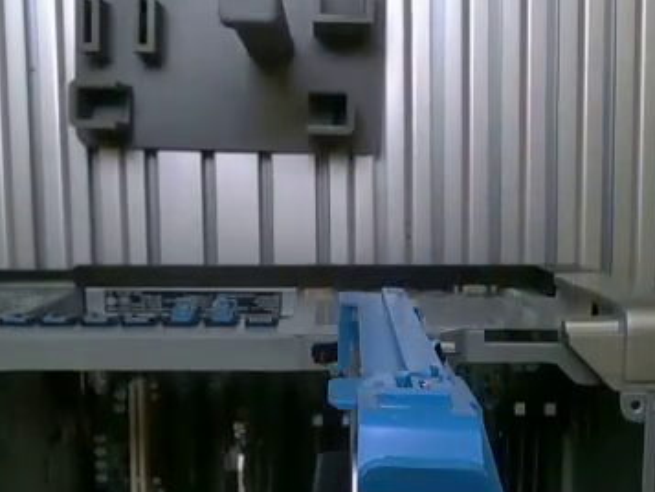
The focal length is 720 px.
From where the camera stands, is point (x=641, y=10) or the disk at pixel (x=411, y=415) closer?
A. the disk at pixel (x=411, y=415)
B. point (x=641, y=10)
A. the disk at pixel (x=411, y=415)
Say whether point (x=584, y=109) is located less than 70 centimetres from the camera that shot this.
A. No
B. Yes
B. Yes
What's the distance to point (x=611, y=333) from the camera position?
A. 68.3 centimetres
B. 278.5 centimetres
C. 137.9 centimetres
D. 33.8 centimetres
D. 33.8 centimetres
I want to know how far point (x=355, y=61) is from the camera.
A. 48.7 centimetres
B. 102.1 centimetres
A. 48.7 centimetres
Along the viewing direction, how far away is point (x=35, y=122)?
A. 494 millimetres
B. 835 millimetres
A. 494 millimetres
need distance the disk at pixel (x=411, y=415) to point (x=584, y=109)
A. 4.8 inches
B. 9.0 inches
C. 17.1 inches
C. 17.1 inches
